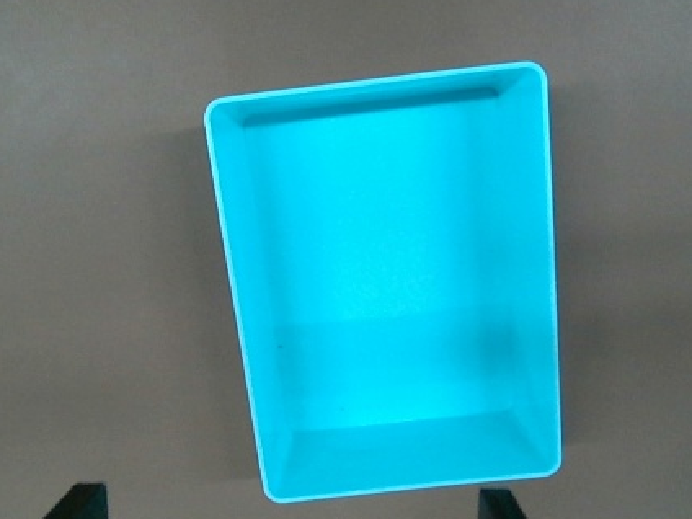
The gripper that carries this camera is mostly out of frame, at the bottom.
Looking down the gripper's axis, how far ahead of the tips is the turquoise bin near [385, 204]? The turquoise bin near [385, 204]: 39.3cm.
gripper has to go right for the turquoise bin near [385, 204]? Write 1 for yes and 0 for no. 1
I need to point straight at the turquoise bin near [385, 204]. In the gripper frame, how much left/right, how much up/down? Move the gripper 5.4cm right and 7.3cm up.
